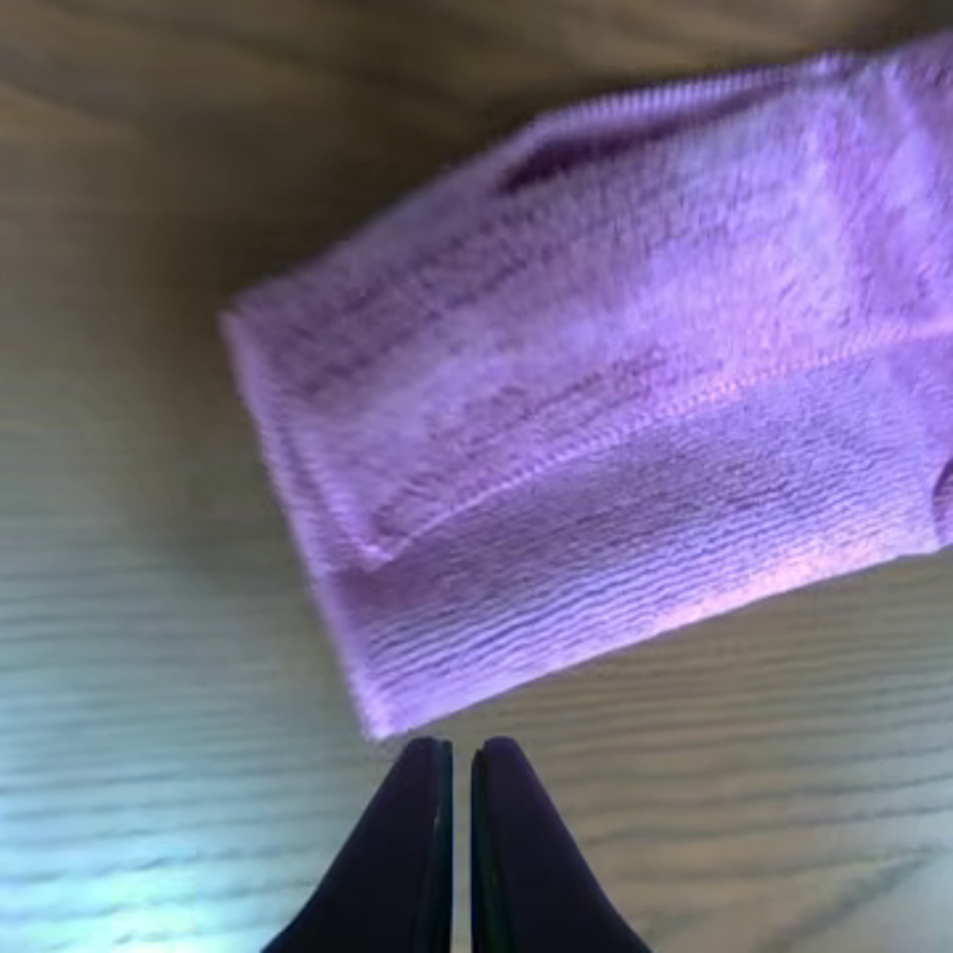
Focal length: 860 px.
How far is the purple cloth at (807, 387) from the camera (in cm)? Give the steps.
Real size ≈ 11.9 cm
Endpoints: (741, 74), (846, 571)
Size in the image = sqrt((846 - 741)^2 + (571 - 74)^2) = 508 px
Distance = focal length * real size / size in the image = 860 * 11.9 / 508 = 20.1 cm
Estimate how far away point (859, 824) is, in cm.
23.4
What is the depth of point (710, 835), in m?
0.22
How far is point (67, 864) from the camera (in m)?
0.17
